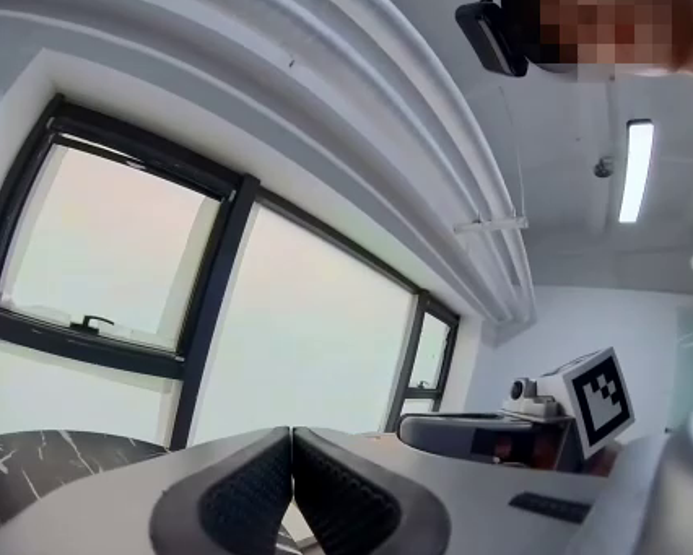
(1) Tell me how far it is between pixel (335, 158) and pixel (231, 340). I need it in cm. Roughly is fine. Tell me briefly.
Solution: The direct distance between pixel (335, 158) and pixel (231, 340) works out to 96 cm.
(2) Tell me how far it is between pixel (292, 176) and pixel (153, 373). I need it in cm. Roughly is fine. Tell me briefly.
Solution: The direct distance between pixel (292, 176) and pixel (153, 373) works out to 100 cm.
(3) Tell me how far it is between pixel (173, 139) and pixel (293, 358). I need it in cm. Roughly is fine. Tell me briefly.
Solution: The direct distance between pixel (173, 139) and pixel (293, 358) works out to 121 cm.
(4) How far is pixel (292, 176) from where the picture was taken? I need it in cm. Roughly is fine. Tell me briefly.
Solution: In camera coordinates, pixel (292, 176) has a depth of 100 cm.
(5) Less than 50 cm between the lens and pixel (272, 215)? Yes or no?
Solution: no
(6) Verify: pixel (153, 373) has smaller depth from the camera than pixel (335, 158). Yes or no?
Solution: yes
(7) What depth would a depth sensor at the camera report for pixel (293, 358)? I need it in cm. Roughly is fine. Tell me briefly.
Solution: The distance between the lens and pixel (293, 358) is 126 cm.
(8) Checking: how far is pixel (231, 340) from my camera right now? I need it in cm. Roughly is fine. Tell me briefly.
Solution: Along the camera's viewing axis, pixel (231, 340) is 102 cm out.
